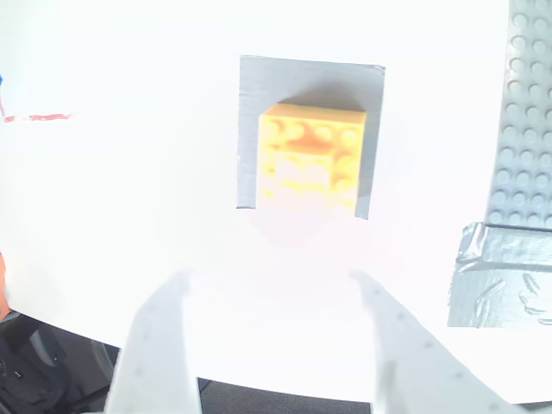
measured depth of point 39,286: 0.227 m
camera range to the tape strip at 497,276: 0.170 m
point 452,204 observed depth: 0.164 m
